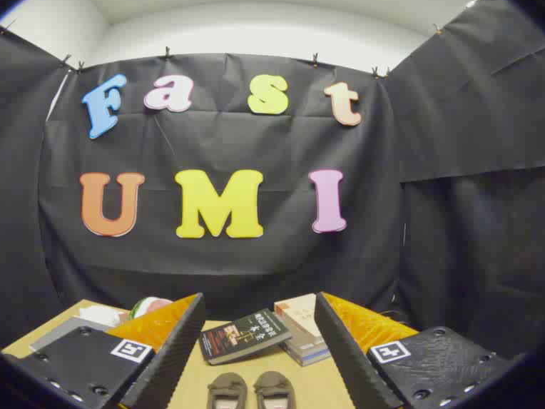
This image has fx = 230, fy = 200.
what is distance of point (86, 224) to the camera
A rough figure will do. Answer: 77 cm
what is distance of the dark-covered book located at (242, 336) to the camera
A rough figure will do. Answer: 56 cm
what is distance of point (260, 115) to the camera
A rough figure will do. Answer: 98 cm
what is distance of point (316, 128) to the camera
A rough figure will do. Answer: 102 cm
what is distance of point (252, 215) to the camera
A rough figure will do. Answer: 93 cm
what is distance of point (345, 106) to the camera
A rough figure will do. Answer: 105 cm
